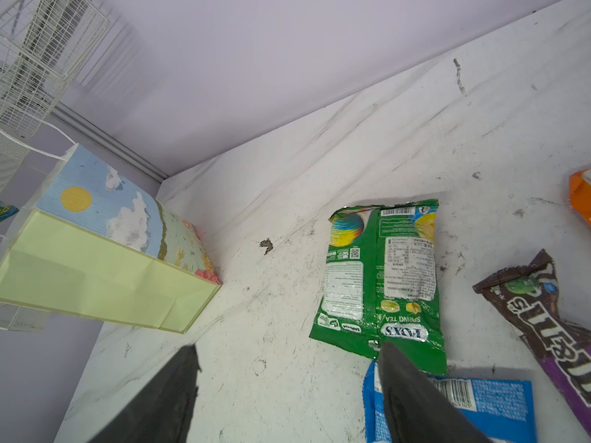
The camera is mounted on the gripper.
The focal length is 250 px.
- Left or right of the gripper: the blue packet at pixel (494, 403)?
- I'm going with right.
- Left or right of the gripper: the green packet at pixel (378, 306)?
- I'm going with right.
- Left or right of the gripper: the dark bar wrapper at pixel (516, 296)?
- I'm going with right.
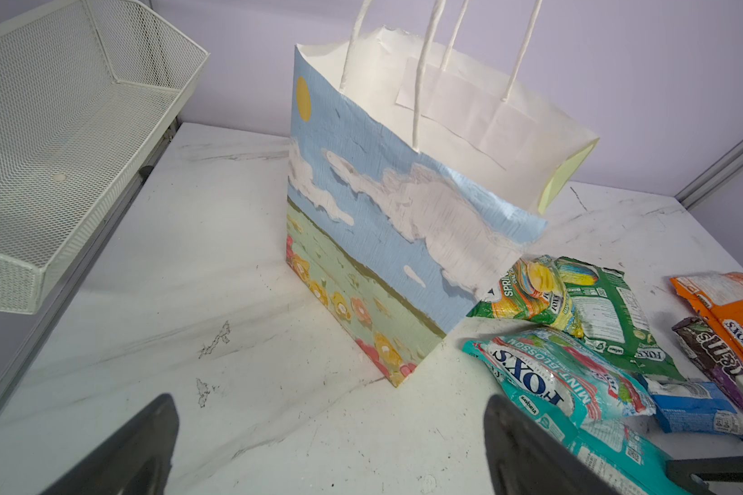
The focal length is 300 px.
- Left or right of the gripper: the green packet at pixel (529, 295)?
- I'm going with right.
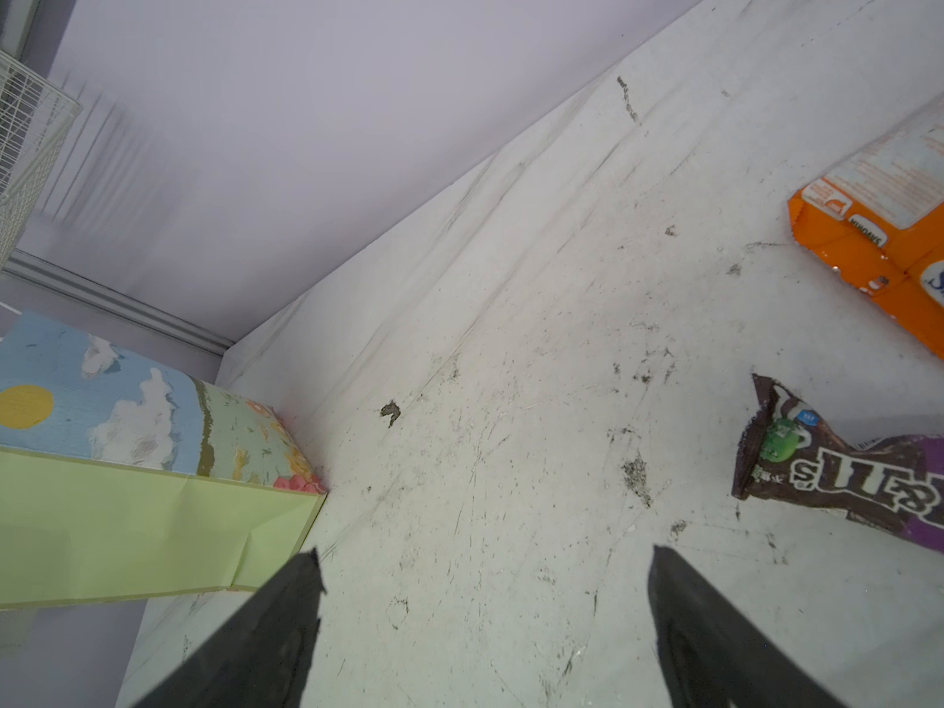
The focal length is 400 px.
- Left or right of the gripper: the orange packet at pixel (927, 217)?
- I'm going with right.
